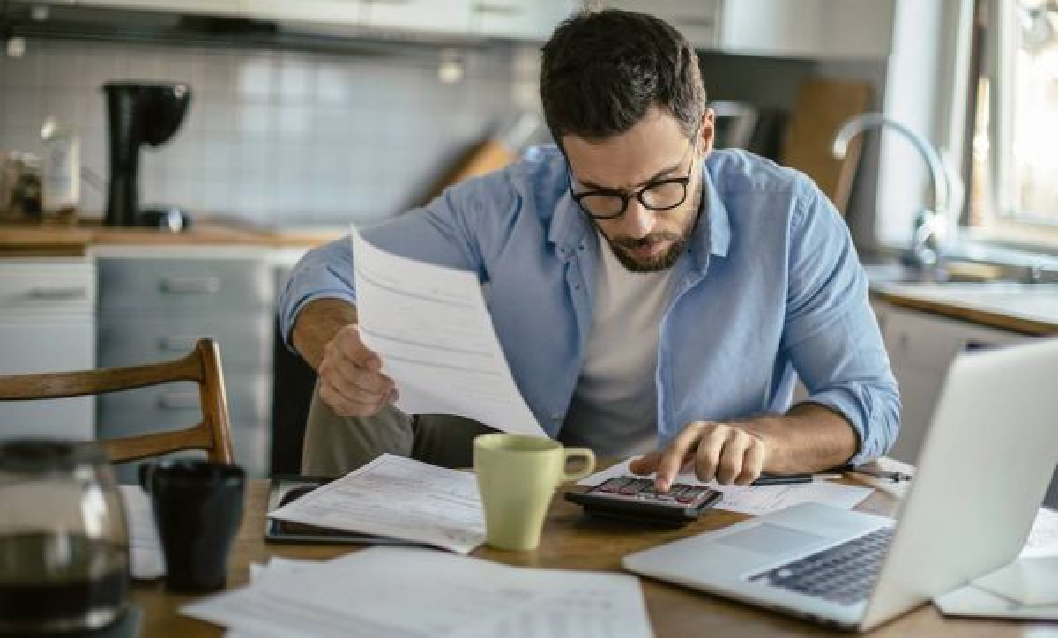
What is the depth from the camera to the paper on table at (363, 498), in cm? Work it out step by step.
Edges: (278, 507), (480, 546)
Physical span across the view: about 20.8 cm
Span in pixels = sqrt((480 - 278)^2 + (546 - 507)^2) = 206 px
Focal length: about 1440 px
Depth = focal length * physical span / span in pixels = 1440 * 20.8 / 206 = 145.4 cm
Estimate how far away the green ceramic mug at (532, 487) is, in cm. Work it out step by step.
Edges: (473, 465), (595, 465)
Physical span across the view: about 11.3 cm
Span in pixels = 595 - 473 = 122 px
Depth = focal length * physical span / span in pixels = 1440 * 11.3 / 122 = 133.4 cm
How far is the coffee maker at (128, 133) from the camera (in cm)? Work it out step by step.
Edges: (131, 80), (131, 226)
Physical span across the view: about 38.0 cm
Span in pixels = 226 - 80 = 146 px
Depth = focal length * physical span / span in pixels = 1440 * 38.0 / 146 = 374.8 cm
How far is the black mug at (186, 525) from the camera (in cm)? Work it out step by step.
Edges: (192, 458), (192, 593)
Physical span across the view: about 11.3 cm
Span in pixels = 593 - 458 = 135 px
Depth = focal length * physical span / span in pixels = 1440 * 11.3 / 135 = 120.5 cm
